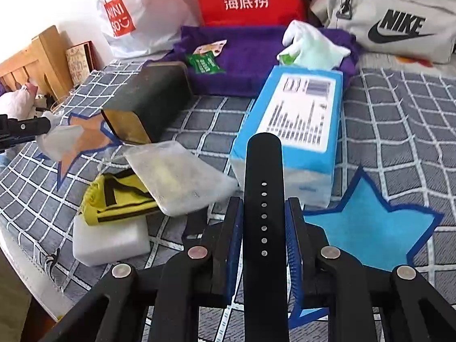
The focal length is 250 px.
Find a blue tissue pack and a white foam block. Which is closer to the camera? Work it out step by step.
Blue tissue pack: pixel (295, 107), depth ≈ 24.5 cm
White foam block: pixel (108, 243), depth ≈ 18.3 cm
Depths: 18.3 < 24.5
Answer: white foam block
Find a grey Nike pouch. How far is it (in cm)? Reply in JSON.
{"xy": [395, 17], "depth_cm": 38.4}
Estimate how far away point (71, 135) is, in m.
0.20
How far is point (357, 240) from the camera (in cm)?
19.5
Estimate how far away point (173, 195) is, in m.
0.22
